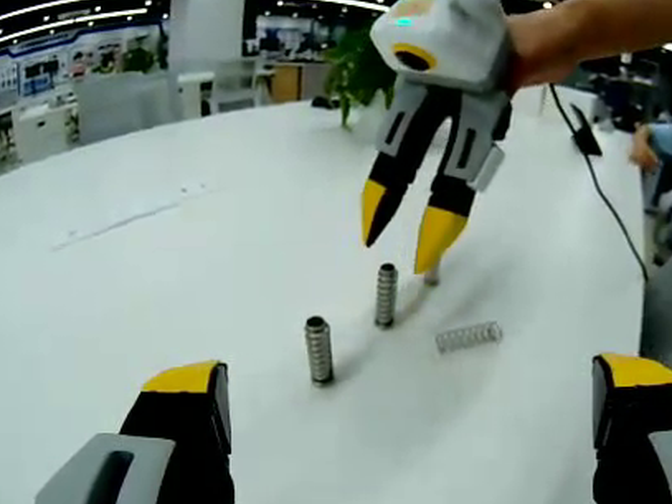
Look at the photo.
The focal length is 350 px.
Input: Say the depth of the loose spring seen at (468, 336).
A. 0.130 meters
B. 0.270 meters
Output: B. 0.270 meters
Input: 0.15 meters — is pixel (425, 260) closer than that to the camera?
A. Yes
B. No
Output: B. No
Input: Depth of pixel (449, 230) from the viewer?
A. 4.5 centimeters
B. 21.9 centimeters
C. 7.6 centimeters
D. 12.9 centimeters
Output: B. 21.9 centimeters
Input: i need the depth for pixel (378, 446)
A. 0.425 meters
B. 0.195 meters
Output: B. 0.195 meters
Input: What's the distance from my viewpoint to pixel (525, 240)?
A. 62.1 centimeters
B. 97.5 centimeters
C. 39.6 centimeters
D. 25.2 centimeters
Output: C. 39.6 centimeters
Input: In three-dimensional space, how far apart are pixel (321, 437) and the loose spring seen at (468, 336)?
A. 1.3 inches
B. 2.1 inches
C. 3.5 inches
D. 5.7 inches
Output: D. 5.7 inches
